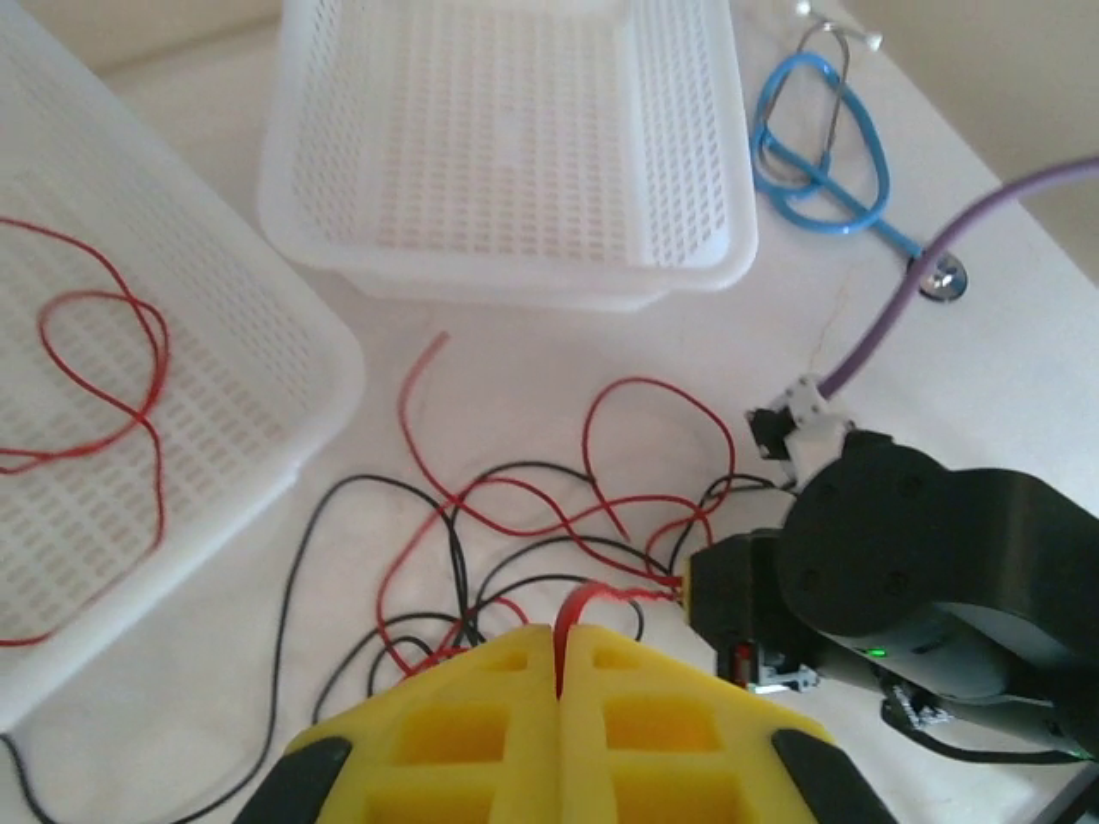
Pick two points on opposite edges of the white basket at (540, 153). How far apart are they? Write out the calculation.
Real size ≈ 26.6 cm
Edges: (263, 154), (747, 154)
Size in pixels = 747 − 263 = 484 px
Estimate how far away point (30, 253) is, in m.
0.408
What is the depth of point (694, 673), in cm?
7.7
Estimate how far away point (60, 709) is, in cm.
33.9
